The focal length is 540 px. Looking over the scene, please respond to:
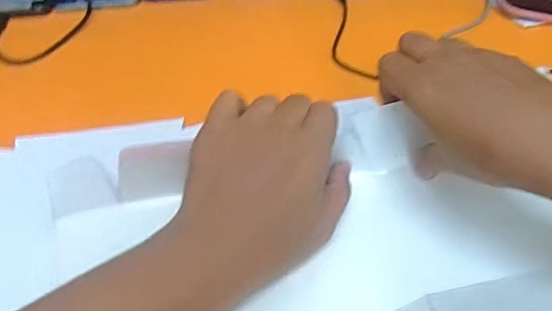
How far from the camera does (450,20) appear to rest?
50.1 cm

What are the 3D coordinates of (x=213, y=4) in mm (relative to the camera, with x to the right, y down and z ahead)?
(-59, -147, 521)

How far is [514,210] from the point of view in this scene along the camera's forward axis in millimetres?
314

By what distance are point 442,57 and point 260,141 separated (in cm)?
10.8

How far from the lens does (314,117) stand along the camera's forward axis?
31.1 centimetres

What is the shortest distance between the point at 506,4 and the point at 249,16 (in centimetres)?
25.8

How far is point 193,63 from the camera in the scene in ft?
1.575

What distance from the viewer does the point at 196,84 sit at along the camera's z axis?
46.9 cm

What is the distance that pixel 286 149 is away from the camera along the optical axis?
0.967 feet

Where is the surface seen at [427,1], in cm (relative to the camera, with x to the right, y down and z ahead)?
(15.3, -15.5, 51.9)

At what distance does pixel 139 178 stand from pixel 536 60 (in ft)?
1.156

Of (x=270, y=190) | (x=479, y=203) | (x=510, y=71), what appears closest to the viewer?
(x=510, y=71)

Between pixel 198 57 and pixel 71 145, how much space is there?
6.30 inches

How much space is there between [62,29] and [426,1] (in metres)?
0.339

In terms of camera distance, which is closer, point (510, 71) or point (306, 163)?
point (510, 71)

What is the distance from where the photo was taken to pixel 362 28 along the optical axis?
0.490 m

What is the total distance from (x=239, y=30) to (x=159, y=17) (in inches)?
2.99

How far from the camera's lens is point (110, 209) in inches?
12.96

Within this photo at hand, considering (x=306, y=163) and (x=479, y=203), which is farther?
(x=479, y=203)

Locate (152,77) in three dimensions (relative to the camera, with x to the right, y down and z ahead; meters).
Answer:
(-0.103, -0.068, 0.473)

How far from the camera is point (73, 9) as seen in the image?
0.508 meters

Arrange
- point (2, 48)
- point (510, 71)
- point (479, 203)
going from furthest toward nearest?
1. point (2, 48)
2. point (479, 203)
3. point (510, 71)

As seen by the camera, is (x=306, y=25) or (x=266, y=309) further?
(x=306, y=25)
